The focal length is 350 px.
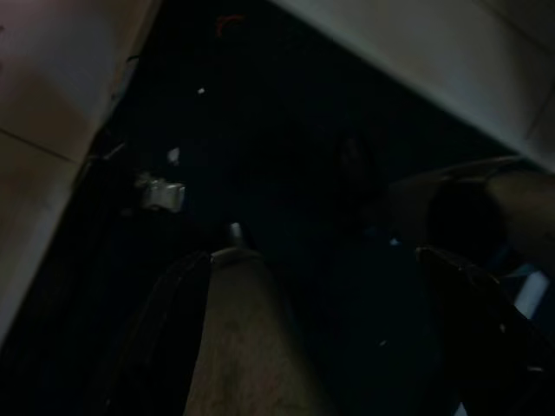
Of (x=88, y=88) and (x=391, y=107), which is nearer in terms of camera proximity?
(x=88, y=88)

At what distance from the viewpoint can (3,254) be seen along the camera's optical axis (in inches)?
21.32

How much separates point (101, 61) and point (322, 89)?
13.71 inches

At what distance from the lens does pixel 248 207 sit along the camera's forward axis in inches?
23.80

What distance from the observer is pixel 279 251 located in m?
0.63

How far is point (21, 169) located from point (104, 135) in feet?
0.43

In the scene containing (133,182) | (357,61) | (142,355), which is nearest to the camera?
(142,355)

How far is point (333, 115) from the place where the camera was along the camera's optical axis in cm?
61.3

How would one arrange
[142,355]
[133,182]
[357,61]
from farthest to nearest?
[357,61], [133,182], [142,355]

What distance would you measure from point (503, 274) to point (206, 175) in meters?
0.44

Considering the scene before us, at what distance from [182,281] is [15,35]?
0.61m

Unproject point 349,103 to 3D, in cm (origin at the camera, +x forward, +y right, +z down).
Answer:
(61.5, 12.2, -18.2)

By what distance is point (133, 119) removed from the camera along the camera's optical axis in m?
0.55

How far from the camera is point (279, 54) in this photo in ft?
1.90

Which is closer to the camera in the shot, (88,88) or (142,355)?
(142,355)

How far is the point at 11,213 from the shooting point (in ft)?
1.76

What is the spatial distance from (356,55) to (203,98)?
27.0 centimetres

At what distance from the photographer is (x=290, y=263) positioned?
0.63 meters

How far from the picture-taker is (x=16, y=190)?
0.54 metres

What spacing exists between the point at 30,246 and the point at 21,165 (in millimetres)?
126

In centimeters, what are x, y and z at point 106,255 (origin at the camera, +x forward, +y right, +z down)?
(57.2, -28.3, 7.7)

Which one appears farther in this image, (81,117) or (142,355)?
(81,117)

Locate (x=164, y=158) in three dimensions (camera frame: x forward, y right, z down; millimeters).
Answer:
(567, -186, -80)
